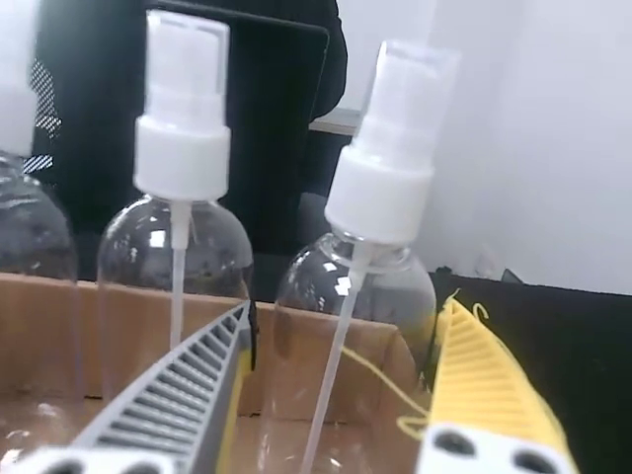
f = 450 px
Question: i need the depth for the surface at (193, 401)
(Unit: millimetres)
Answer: 88

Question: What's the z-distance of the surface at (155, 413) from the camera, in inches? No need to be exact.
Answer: 3

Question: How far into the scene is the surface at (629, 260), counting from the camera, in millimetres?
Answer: 819

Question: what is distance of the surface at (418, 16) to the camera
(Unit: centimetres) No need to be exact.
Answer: 145

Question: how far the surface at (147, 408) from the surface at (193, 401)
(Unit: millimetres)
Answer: 8

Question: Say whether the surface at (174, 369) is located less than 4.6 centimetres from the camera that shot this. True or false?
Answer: False.

